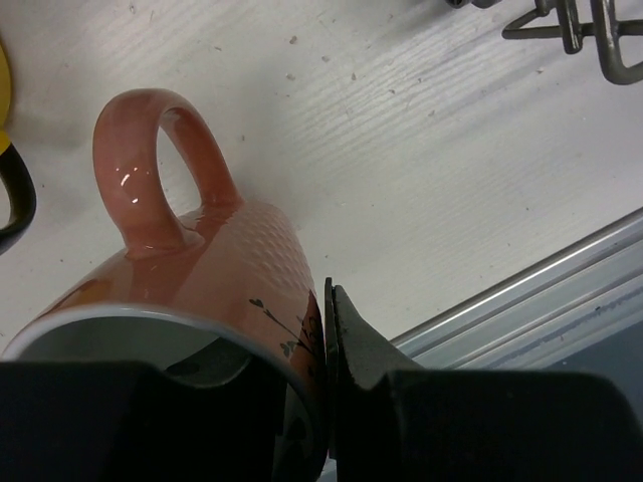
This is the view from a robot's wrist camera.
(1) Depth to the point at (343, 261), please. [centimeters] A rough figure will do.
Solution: The camera is 23 cm from the point at (343, 261).
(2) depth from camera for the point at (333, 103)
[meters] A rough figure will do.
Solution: The camera is 0.19 m from the point at (333, 103).
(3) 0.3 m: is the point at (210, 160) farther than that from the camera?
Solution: No.
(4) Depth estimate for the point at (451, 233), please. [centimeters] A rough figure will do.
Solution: I'd estimate 23 cm.
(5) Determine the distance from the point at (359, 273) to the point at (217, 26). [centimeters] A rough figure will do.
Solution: It comes to 15 cm.
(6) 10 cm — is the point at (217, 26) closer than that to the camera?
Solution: No.
